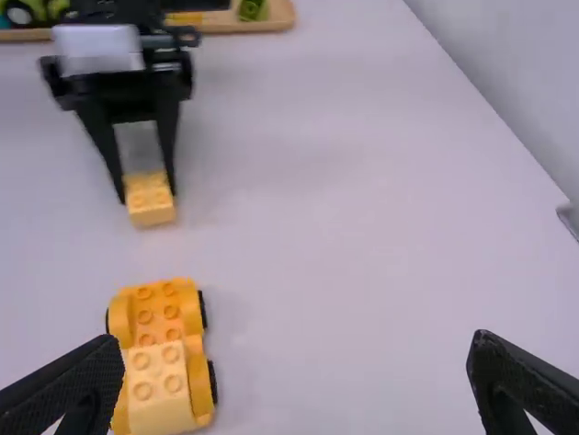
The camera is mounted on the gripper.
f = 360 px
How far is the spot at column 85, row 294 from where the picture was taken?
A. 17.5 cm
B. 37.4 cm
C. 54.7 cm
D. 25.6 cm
D
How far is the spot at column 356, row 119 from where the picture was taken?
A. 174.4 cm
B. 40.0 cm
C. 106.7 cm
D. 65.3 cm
B
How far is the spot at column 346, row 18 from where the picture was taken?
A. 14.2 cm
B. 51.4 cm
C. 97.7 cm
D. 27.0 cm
B
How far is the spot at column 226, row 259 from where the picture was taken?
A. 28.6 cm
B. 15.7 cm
A
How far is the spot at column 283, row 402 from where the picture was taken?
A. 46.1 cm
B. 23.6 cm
B
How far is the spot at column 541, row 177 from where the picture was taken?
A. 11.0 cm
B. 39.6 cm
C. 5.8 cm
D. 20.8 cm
B
